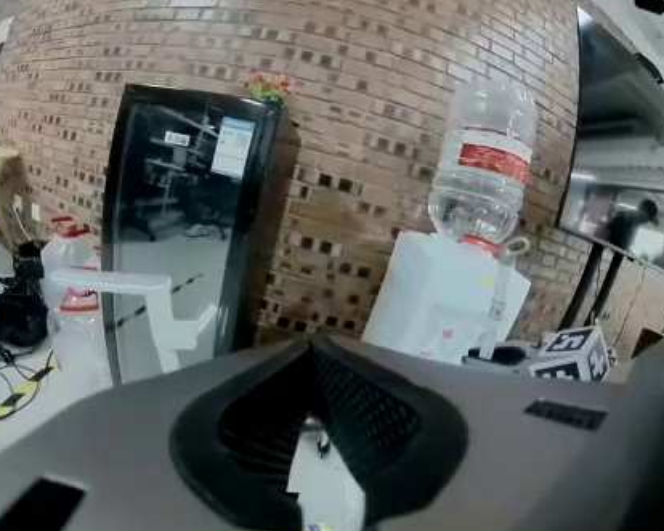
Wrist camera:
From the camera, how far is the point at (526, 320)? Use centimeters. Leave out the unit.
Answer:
112.1
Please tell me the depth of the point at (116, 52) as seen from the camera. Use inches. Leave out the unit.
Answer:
21.8
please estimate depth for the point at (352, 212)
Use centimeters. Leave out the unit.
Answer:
87.4
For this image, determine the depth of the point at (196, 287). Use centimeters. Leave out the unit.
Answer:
49.2
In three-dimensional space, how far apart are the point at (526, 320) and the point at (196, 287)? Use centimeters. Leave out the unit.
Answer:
147.2
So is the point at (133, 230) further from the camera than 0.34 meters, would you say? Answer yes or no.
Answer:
yes
